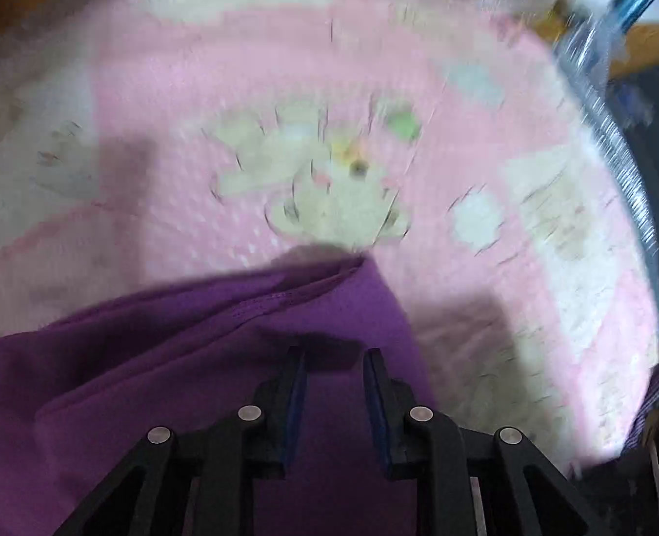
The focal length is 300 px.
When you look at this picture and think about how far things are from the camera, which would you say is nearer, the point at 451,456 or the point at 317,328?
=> the point at 451,456
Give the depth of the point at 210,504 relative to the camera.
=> around 4.3 cm
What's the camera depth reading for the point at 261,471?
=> around 6.3 cm
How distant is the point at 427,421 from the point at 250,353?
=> around 7.5 cm
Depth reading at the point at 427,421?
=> around 7.2 cm
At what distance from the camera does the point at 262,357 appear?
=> around 11.8 cm
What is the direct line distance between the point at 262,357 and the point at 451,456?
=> around 8.3 cm
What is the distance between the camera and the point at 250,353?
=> around 11.7 cm
